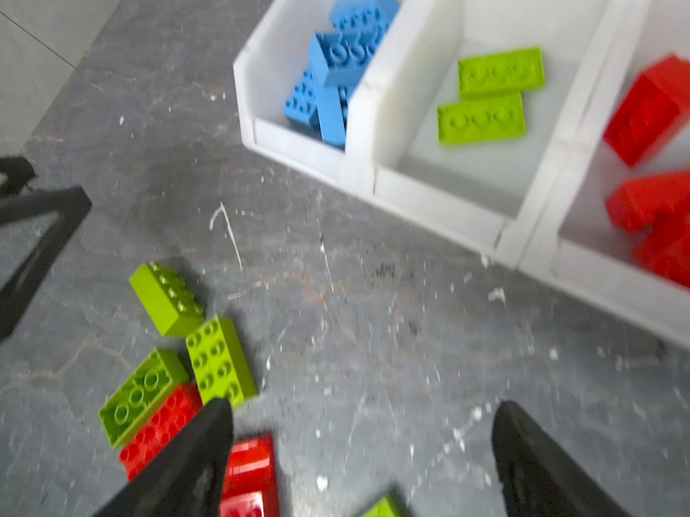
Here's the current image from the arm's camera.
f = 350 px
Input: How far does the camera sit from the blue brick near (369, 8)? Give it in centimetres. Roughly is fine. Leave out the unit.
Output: 29
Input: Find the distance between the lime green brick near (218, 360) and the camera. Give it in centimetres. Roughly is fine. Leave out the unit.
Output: 26
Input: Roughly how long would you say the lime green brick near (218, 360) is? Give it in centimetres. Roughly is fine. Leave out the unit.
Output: 6
